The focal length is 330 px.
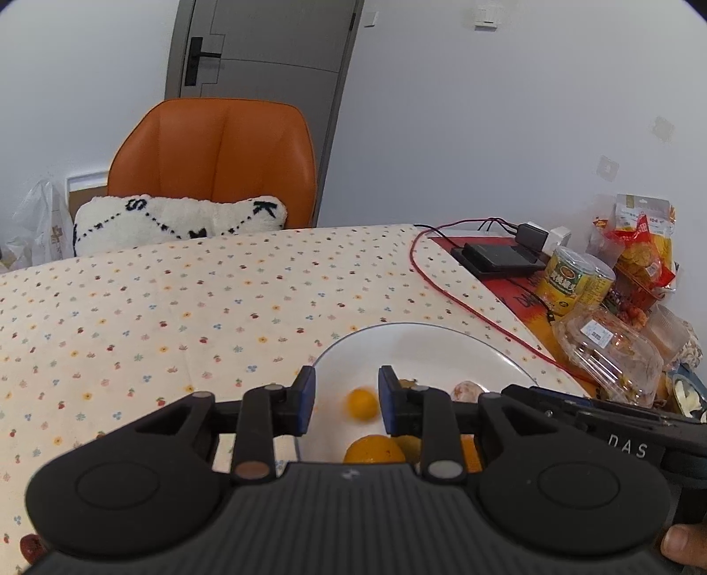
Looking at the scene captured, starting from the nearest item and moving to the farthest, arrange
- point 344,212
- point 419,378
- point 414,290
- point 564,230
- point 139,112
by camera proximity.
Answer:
1. point 419,378
2. point 414,290
3. point 564,230
4. point 139,112
5. point 344,212

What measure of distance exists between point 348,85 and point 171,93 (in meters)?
0.866

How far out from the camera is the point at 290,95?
1373mm

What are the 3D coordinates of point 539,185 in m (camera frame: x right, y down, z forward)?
(0.528, -0.309, 0.769)

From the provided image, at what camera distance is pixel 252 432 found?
0.247 feet

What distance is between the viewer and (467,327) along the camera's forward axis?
354 millimetres

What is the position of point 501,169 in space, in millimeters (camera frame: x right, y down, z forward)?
(459, -381, 865)

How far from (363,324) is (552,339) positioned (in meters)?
0.266

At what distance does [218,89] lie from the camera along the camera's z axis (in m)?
1.187

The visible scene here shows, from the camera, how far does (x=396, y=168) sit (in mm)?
1261

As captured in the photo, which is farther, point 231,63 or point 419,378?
point 231,63

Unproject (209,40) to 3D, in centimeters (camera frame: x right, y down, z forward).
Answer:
(-60.9, -111.2, 100.7)

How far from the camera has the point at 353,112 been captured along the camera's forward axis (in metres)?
1.439

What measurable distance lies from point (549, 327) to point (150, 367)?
0.473 meters

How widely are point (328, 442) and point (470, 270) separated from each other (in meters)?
0.360

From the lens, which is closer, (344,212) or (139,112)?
(139,112)

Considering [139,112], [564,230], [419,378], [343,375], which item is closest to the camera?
[343,375]

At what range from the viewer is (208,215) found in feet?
1.941

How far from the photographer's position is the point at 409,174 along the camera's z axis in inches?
47.47

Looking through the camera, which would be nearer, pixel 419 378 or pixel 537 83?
pixel 419 378

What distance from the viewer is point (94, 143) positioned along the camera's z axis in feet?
3.330

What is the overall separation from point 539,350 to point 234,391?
33.4 cm

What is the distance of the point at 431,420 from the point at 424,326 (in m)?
0.199
